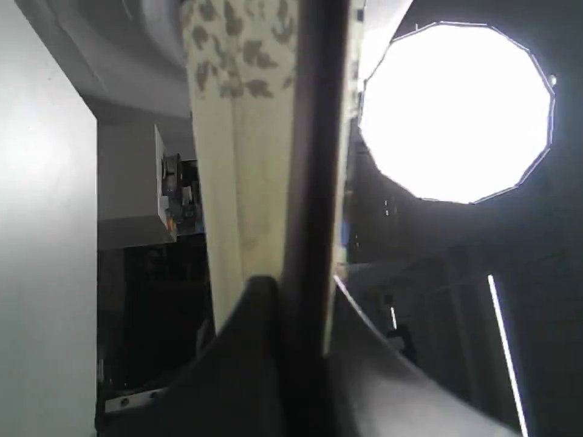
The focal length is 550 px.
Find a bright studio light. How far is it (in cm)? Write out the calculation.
Pixel: (455, 119)
Endpoints: (447, 200), (464, 26)
Span in pixels = sqrt((464 - 447)^2 + (200 - 26)^2) = 175 px
Physical span: about 99.3 cm
Depth = focal length * physical span / span in pixels = 550 * 99.3 / 175 = 312.1 cm
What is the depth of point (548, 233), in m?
4.499
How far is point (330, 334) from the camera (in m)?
0.088
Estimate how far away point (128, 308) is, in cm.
394.0
